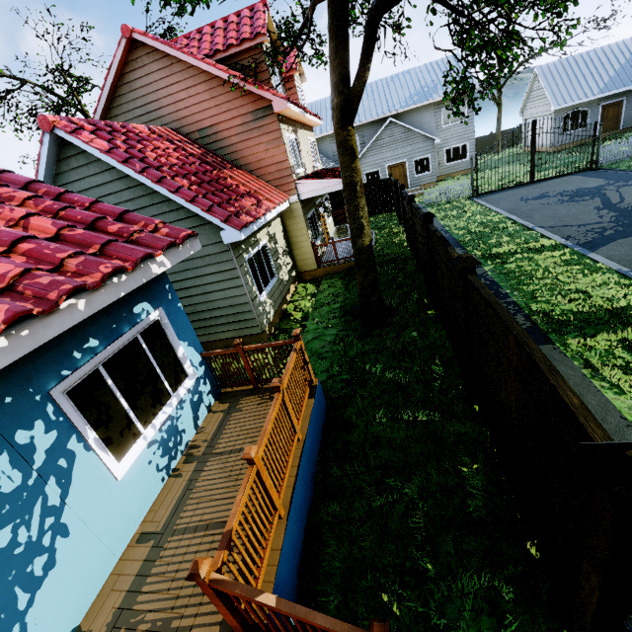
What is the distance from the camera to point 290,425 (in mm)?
4391

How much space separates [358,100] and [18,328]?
6.88m

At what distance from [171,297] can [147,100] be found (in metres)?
10.1

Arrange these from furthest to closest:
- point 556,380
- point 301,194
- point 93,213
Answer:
1. point 301,194
2. point 93,213
3. point 556,380

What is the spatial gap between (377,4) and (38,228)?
6495 millimetres

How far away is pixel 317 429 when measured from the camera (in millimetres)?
5270

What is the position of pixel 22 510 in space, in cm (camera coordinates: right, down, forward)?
(-269, 178, 289)

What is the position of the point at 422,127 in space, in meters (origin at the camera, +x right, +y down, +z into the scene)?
(9.11, -16.14, 27.11)

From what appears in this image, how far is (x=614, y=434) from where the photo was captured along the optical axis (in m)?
4.42

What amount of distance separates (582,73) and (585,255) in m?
27.0

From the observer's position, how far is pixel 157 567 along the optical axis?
11.5 ft

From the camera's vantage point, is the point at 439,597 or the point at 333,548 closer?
the point at 439,597

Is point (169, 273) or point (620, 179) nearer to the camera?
point (169, 273)

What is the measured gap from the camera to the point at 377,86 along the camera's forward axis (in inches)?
1156

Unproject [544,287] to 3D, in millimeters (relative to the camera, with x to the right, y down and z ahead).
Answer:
(6047, -745, 8359)

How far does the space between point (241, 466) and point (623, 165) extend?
24.7m

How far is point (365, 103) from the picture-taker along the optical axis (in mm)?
28406

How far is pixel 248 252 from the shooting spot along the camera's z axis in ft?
29.5

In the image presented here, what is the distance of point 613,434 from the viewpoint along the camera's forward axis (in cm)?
441

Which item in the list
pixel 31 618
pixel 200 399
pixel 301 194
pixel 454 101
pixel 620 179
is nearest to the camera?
pixel 31 618

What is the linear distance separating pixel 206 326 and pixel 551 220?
46.1 ft

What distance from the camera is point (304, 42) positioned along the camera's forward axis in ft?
32.8
